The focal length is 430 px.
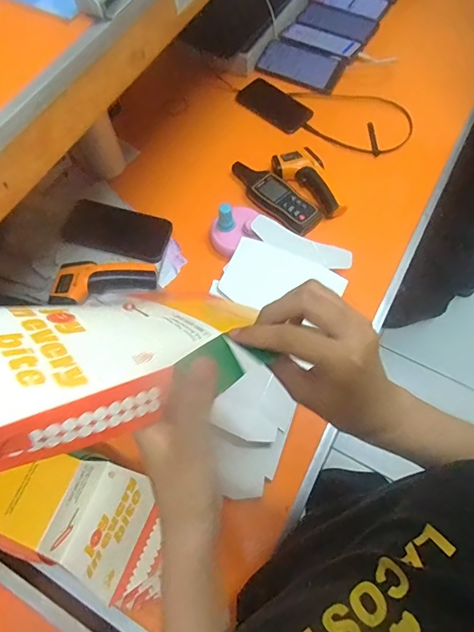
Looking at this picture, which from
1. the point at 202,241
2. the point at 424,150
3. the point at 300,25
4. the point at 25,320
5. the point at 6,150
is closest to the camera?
the point at 25,320

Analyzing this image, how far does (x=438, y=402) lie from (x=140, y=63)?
55.91 inches

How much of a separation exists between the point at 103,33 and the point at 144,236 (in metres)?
0.34

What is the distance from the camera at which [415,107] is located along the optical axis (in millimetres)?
828

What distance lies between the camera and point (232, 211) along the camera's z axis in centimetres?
68.5

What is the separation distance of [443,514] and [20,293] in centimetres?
58.8

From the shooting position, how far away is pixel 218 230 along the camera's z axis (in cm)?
68.9

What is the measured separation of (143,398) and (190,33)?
79.9 cm

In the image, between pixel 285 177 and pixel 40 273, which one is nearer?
pixel 40 273

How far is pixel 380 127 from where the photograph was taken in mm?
806

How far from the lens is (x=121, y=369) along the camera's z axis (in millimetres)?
245

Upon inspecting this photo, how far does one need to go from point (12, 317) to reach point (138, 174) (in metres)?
0.68

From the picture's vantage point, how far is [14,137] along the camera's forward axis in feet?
1.17

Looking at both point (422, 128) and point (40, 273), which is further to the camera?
point (422, 128)

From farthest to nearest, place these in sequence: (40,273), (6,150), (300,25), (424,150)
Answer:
(300,25), (424,150), (40,273), (6,150)

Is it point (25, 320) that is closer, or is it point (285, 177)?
point (25, 320)

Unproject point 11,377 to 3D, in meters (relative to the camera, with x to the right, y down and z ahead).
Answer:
(-0.116, 0.032, 0.220)

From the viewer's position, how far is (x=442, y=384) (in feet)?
4.83

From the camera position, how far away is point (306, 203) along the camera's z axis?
2.323 ft

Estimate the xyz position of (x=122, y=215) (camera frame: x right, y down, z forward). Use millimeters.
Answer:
(-187, -165, 699)

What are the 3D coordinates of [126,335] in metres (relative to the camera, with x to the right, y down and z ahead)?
(-0.071, 0.012, 0.272)

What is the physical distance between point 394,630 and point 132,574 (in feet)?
0.78

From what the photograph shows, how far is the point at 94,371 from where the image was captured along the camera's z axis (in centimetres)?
23.9
